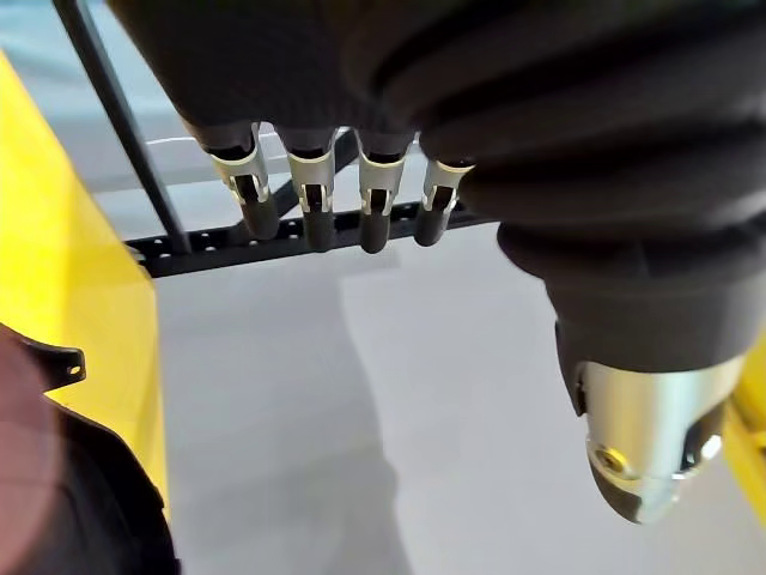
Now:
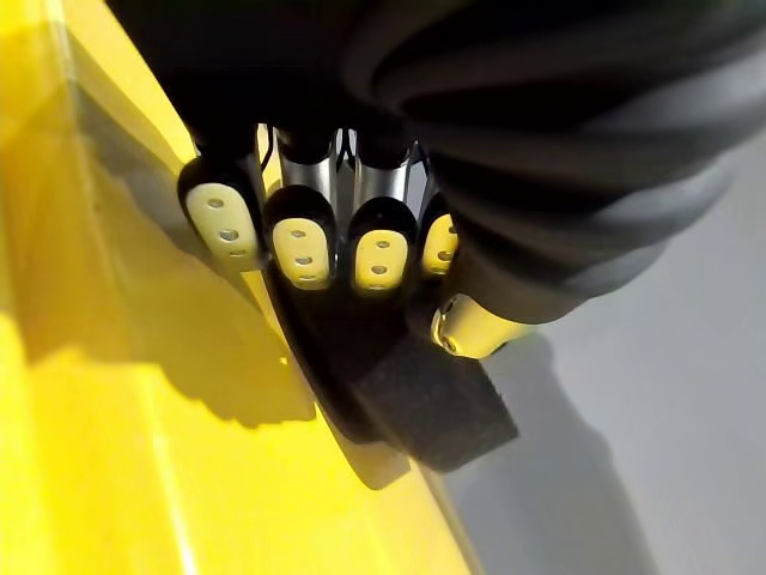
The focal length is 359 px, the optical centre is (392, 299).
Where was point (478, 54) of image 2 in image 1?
on the gripper
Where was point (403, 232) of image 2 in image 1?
moved
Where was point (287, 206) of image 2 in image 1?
moved
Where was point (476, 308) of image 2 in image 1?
moved
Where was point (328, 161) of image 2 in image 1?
on the gripper
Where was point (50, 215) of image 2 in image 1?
out of view
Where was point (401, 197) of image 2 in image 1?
moved
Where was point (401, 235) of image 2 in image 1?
moved
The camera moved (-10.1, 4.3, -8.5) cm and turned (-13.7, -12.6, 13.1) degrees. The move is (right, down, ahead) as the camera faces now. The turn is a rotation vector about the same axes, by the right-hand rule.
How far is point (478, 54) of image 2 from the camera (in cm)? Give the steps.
Match in image 1: it moves with the camera, so can't triangulate
Estimated depth ~ 4.7 cm
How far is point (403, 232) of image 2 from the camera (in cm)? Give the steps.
Match in image 1: it moved, so can't triangulate
Estimated depth ~ 9.6 cm
